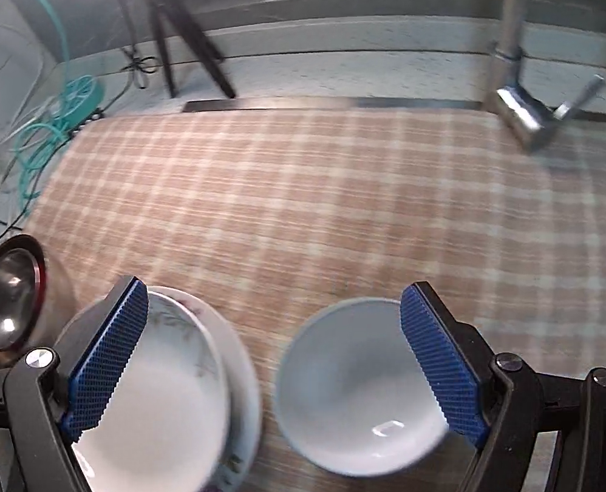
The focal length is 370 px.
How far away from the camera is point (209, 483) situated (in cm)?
20.4

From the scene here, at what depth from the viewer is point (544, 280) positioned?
0.808 feet

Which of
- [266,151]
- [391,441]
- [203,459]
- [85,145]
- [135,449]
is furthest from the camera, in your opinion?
[85,145]

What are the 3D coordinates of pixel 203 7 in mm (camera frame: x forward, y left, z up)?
(444, 140, 338)

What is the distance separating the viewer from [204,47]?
39.6cm

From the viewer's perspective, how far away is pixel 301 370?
22.4cm

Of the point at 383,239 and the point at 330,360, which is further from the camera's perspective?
the point at 383,239

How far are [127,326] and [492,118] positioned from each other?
34.7cm

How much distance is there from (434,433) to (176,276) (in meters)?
0.246

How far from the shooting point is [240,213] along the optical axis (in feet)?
1.098

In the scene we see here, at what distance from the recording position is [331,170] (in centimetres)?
33.2

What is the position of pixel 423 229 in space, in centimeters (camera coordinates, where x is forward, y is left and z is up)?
(28.9, -9.6, 1.1)

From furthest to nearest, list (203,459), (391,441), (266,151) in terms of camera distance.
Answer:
(266,151) → (203,459) → (391,441)

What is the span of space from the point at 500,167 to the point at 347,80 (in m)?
0.222

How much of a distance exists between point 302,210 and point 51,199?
34.1 cm

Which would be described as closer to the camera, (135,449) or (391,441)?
(391,441)

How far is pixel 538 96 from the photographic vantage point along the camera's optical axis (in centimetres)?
34.7

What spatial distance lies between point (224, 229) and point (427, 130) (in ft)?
0.687

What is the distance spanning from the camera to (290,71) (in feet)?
1.486

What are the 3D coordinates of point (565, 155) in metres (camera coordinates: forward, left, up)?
(0.279, -0.246, 0.071)

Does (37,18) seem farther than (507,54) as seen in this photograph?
Yes

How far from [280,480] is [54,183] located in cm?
44.6

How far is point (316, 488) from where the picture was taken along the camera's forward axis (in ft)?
0.747
